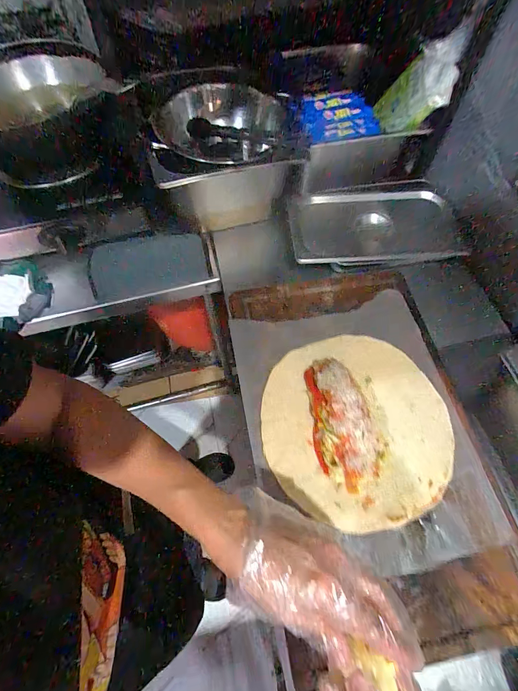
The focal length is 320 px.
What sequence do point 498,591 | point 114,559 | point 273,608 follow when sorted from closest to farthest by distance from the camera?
point 273,608 → point 114,559 → point 498,591

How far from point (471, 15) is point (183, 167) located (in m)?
0.48

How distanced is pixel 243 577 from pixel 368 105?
2.574ft

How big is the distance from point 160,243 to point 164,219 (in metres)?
0.06

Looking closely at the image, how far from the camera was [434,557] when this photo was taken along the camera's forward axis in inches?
14.76

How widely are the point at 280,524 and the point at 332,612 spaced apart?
63 millimetres

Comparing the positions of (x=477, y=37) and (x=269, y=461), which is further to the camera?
(x=477, y=37)

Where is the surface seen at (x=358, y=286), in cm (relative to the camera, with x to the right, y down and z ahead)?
(17.3, -10.3, 55.0)

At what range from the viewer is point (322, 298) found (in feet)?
1.75

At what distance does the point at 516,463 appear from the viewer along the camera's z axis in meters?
0.46

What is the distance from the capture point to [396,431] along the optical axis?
0.44 meters

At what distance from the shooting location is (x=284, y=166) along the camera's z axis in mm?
535

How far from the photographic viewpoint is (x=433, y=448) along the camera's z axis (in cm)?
42.8

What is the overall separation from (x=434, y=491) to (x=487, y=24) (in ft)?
2.17

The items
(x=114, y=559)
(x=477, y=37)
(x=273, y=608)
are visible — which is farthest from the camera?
(x=477, y=37)

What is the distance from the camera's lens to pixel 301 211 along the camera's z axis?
2.115 feet

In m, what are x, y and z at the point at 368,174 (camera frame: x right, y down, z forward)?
(0.224, -0.348, 0.650)

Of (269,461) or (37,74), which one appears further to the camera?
(37,74)

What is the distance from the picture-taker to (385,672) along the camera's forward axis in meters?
0.23

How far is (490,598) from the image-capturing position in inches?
14.26

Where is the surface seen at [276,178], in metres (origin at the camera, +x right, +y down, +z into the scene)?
(0.030, -0.291, 0.555)

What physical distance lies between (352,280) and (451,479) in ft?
1.09

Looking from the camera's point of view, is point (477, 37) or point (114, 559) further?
point (477, 37)
